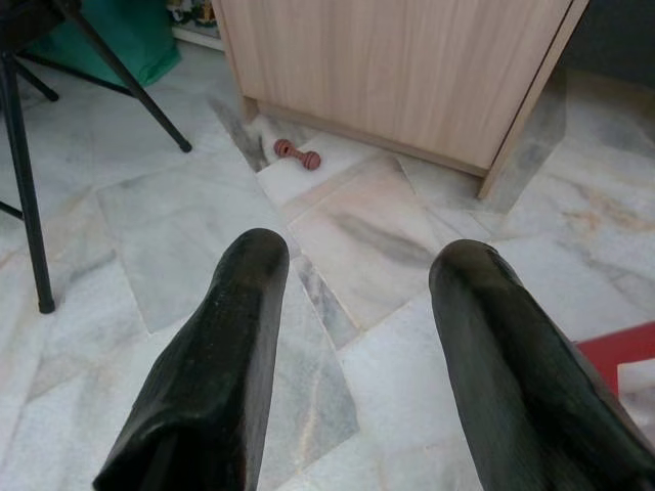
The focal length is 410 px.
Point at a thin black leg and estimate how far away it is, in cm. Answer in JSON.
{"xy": [7, 63], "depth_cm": 57.9}
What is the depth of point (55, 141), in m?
0.981
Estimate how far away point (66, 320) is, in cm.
76.7
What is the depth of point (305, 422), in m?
0.670
